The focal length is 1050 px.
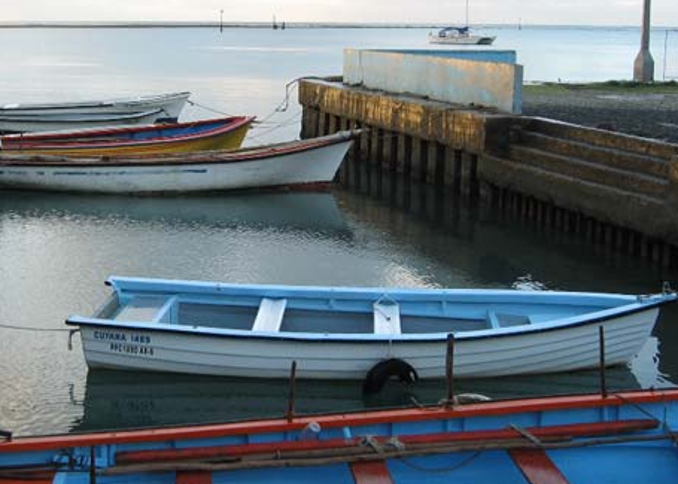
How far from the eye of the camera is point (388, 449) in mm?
7957

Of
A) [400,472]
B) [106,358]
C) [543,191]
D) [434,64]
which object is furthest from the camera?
[434,64]

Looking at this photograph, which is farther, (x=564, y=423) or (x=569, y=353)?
(x=569, y=353)

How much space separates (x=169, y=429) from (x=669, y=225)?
11.0 meters

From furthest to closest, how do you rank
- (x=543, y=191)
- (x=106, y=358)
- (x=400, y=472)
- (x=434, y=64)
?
(x=434, y=64), (x=543, y=191), (x=106, y=358), (x=400, y=472)

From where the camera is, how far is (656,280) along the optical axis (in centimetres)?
1679

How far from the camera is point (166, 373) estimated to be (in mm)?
11604

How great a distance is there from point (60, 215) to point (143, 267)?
5.30 meters

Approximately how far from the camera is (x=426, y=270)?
59.0 ft

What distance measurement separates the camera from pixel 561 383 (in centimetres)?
1203

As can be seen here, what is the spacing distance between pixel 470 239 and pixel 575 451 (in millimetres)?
12174

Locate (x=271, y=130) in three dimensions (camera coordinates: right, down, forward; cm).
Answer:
(-253, -422, 3953)

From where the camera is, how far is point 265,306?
12.0 meters

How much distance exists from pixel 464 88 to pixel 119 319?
627 inches

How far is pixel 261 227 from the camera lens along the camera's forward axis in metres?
21.2

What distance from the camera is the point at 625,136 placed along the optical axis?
19.9 m

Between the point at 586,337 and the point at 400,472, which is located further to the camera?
the point at 586,337

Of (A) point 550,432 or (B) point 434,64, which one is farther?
(B) point 434,64

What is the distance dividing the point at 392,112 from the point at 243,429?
787 inches

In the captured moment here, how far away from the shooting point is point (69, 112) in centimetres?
3364

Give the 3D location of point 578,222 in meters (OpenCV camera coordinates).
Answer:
(4.45, -0.37, 19.86)

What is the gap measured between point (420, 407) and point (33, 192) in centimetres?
1752

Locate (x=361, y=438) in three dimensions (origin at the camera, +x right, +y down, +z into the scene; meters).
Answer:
(0.17, 1.48, 8.03)
